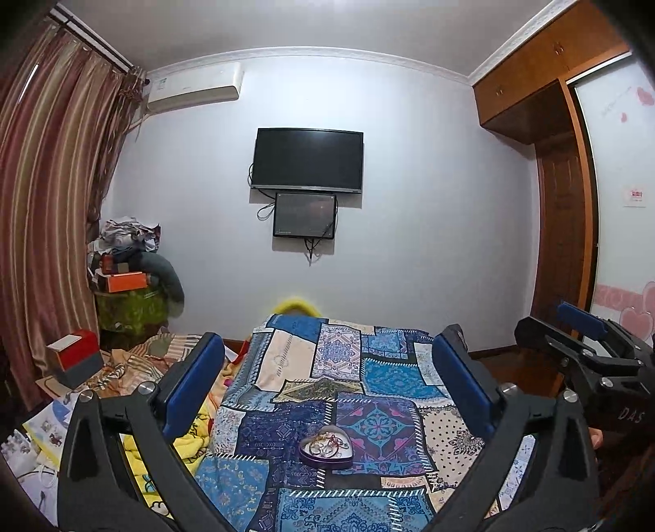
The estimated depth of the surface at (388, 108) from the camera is 5.3ft.
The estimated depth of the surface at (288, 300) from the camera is 5.6ft.
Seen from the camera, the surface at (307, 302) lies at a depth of 5.7ft.
